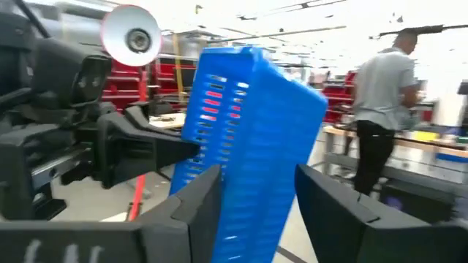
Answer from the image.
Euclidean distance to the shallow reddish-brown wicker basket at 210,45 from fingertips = can't see any shallow reddish-brown wicker basket
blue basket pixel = 245,131
